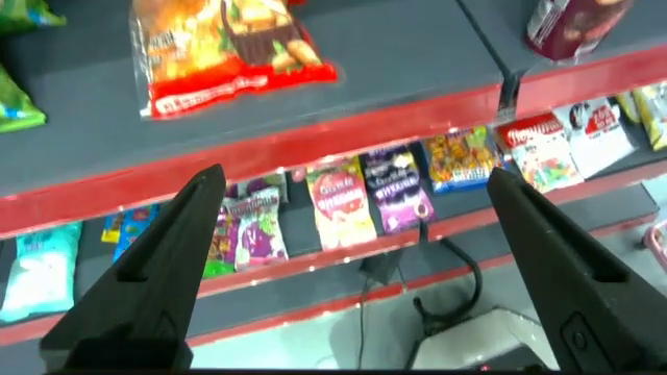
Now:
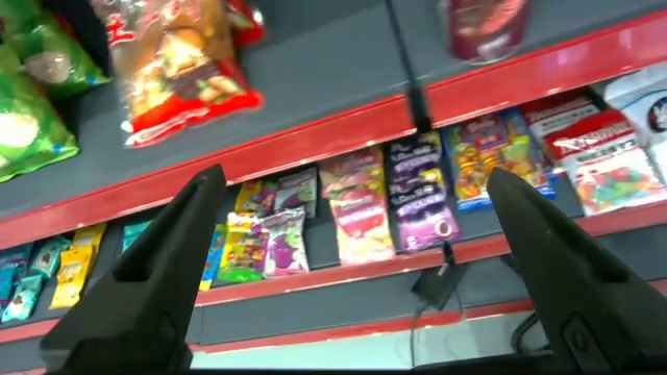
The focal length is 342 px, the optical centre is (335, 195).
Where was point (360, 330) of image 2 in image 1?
[309, 313]
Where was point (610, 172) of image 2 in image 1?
[546, 160]
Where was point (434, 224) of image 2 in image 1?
[413, 206]
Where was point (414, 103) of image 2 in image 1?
[502, 95]
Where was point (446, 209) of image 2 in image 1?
[422, 192]
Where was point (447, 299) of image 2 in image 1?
[392, 274]
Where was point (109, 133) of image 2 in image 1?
[93, 96]
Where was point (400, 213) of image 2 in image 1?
[379, 196]
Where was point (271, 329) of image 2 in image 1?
[211, 324]
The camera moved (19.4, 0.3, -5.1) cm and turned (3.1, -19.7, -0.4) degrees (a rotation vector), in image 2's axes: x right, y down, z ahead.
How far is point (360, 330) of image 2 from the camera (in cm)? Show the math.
In image 1: (309, 313)
Lens distortion: small
Corrected for the turn = (309, 313) rotated by (-3.1, 19.7, 0.4) degrees = (429, 339)
Shift in x = 429 - 360 = 69 px
Pixels from centre = 429 - 335 = 94 px
Depth = (focal length * move right - pixels from centre * move ahead) / shift = (342 * 19.4 - 94 * (-5.1)) / 69 = (6634.8 - (-479.4)) / 69 = 7114.2 / 69 = 103.1 cm
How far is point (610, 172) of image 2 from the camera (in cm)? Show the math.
In image 1: (546, 160)
Lens distortion: small
Corrected for the turn = (546, 160) rotated by (-3.1, 19.7, 0.4) degrees = (761, 172)
Shift in x = 761 - 610 = 151 px
Pixels from centre = 761 - 335 = 426 px
Depth = (focal length * move right - pixels from centre * move ahead) / shift = (342 * 19.4 - 426 * (-5.1)) / 151 = (6634.8 - (-2172.6)) / 151 = 8807.4 / 151 = 58.3 cm
